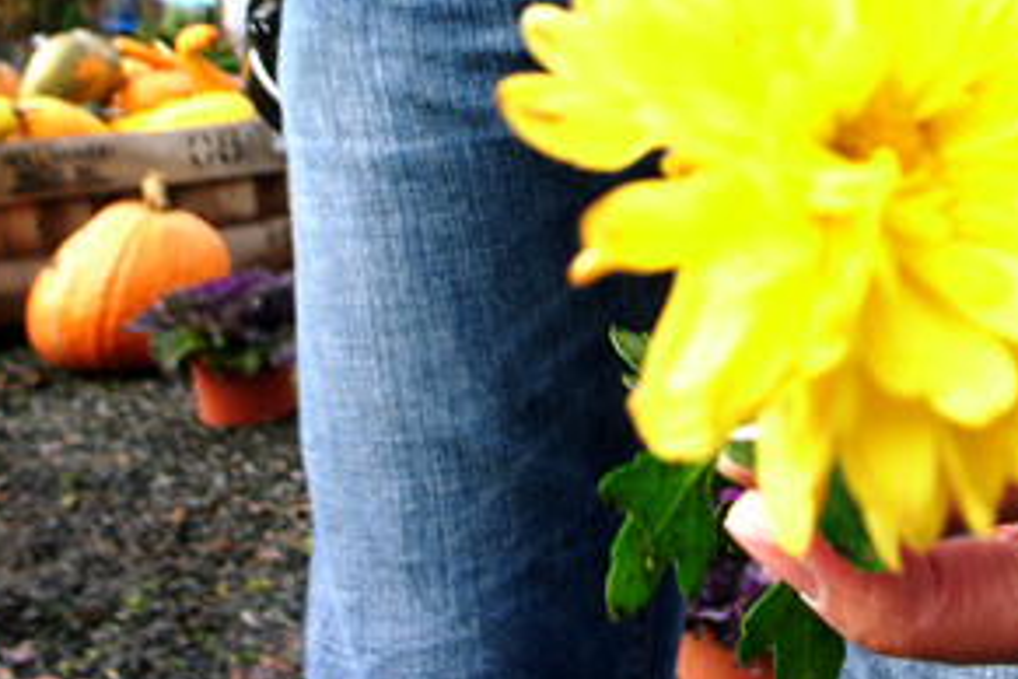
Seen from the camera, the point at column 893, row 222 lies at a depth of 297 millimetres.
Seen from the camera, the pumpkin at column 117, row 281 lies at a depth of 2090 millimetres.
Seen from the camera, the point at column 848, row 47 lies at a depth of 292 millimetres.
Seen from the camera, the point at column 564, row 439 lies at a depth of 741 millimetres.
